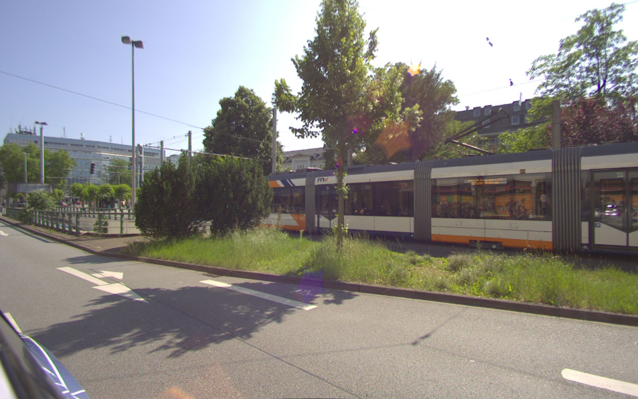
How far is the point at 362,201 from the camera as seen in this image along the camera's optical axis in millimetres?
16602

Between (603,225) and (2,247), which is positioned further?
(2,247)

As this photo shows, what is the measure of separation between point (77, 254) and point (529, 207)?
15793mm

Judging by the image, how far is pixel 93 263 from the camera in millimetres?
8777

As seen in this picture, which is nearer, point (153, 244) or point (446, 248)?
point (153, 244)

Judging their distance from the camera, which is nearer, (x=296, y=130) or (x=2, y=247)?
(x=296, y=130)

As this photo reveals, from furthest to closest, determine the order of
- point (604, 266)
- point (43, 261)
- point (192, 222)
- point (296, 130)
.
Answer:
point (192, 222), point (43, 261), point (604, 266), point (296, 130)

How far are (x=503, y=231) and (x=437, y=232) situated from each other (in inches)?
86.8

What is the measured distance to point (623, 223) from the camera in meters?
10.7

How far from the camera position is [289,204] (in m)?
20.1

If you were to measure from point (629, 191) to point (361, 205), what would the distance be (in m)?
10.1

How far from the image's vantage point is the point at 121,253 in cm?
995

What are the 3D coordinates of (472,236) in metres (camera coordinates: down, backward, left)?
(1.31, -11.61, -5.55)

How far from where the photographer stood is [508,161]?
1092 cm

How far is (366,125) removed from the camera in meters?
8.20

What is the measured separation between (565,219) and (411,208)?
4.89 metres

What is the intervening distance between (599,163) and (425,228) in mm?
5552

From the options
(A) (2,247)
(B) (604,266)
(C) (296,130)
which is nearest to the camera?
(C) (296,130)

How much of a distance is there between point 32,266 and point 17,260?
1.45m

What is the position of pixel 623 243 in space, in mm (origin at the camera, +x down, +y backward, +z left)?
(1205, -9036, -8423)

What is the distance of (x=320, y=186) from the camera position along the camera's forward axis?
16.5 metres

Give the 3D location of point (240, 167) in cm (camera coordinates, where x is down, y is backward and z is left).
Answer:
(-111, -1210, 269)

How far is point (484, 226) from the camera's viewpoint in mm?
11347
